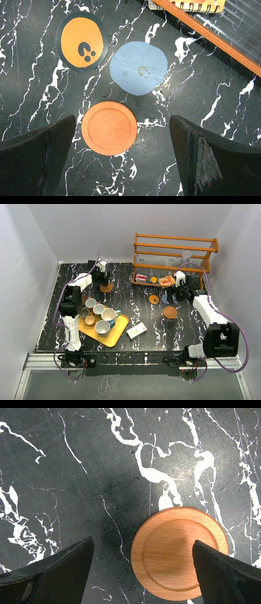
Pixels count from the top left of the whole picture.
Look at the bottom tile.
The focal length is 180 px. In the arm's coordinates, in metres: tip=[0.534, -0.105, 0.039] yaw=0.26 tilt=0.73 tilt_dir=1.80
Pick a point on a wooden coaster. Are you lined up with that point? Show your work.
Wooden coaster: at (179, 553)
Where the gripper would land if lowered straight down: (141, 538)
Gap right in the picture ≈ 0.036 m
Gap up in the picture ≈ -0.014 m
Picture right, in the arm's axes = (cos(yaw), sin(yaw)) = (cos(0.26), sin(0.26)) = (0.966, 0.257)
Picture up, in the arm's axes = (-sin(yaw), cos(yaw)) = (-0.257, 0.966)
Move = gap right × picture right + gap up × picture up = 0.036 × (0.966, 0.257) + (-0.014) × (-0.257, 0.966) = (0.038, -0.004) m
Goal = tip + move = (0.534, -0.105) + (0.038, -0.004) = (0.572, -0.109) m
Length of the move = √(0.038² + (-0.004)²) = 0.038 m
Lined up (within 0.02 m)? 0.038 ≥ 0.02, so no
